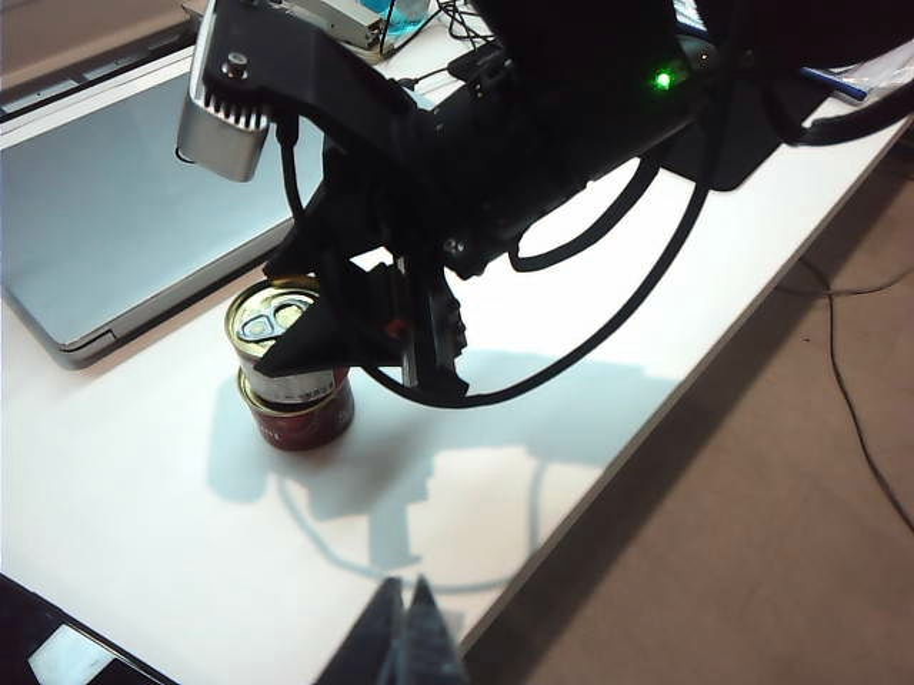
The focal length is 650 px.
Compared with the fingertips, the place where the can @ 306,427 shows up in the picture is higher.
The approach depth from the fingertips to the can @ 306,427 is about 0.196m.
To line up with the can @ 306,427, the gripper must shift left.
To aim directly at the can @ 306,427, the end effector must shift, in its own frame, down.
